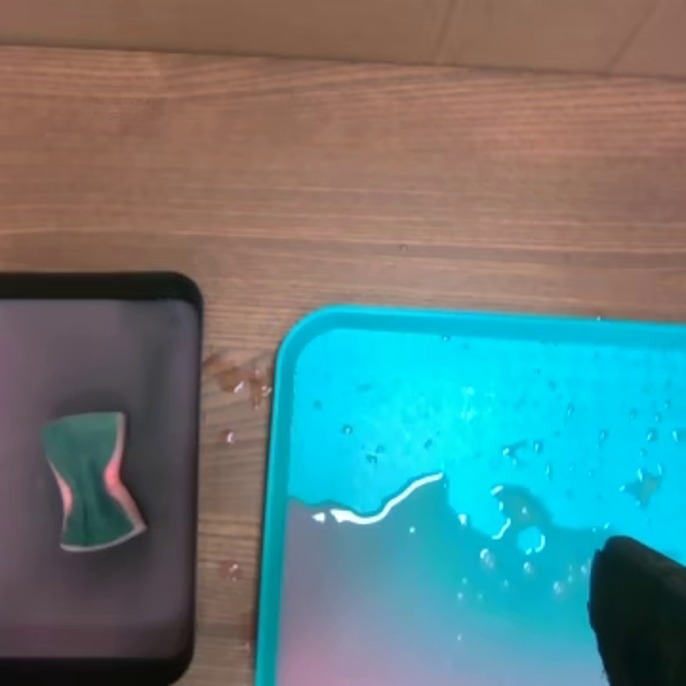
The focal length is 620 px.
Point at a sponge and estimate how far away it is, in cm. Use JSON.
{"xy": [84, 437], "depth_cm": 41.9}
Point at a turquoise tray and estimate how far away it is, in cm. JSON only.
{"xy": [494, 439], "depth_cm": 44.8}
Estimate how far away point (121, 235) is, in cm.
48.6
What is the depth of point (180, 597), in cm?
42.4
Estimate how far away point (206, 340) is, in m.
0.467
